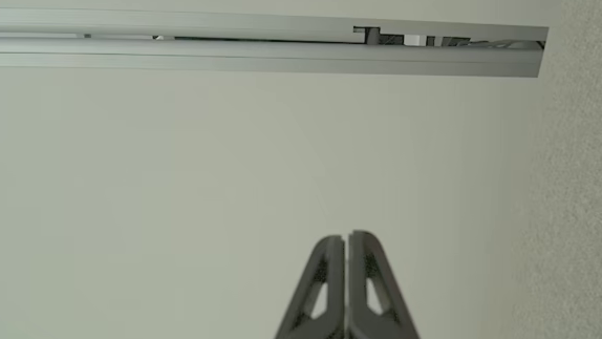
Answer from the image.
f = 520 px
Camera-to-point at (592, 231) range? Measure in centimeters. 26.3
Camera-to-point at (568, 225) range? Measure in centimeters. 29.5
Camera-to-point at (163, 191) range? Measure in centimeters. 72.8
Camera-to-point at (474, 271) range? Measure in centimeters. 76.9
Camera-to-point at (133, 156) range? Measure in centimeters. 70.7
